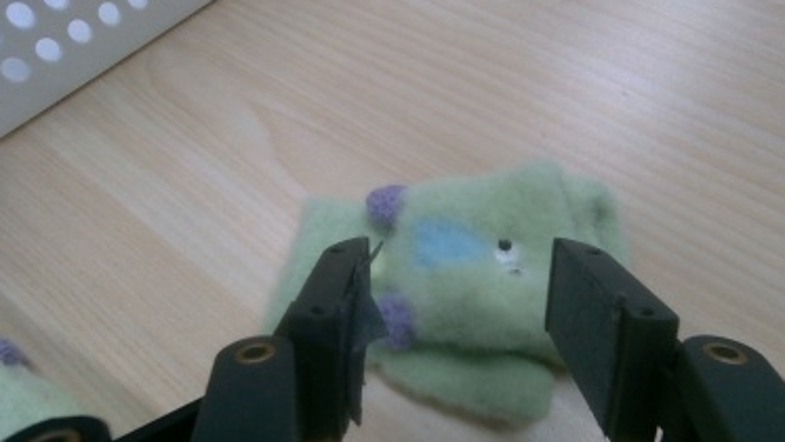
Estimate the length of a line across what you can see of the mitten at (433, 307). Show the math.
True size ≈ 7.9 cm
Edges: (398, 388), (494, 170)
Apparent size = sqrt((494 - 398)^2 + (388 - 170)^2) = 238 px
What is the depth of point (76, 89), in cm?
21.0
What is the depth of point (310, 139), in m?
0.195
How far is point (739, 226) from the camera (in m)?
0.176
